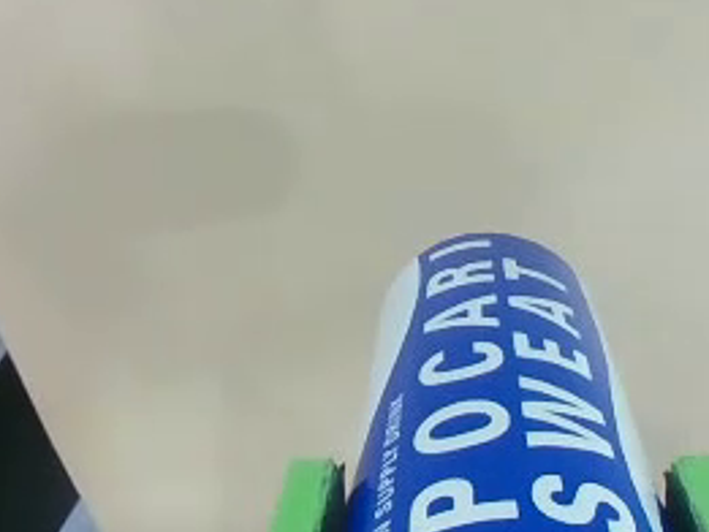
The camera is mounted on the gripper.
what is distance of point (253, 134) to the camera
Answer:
46.6 centimetres
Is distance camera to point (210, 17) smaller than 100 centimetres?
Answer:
Yes
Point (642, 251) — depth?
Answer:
45.4 centimetres
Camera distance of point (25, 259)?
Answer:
50.7 centimetres
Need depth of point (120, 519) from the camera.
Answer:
54.7 centimetres
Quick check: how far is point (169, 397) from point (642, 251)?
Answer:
25.5 centimetres
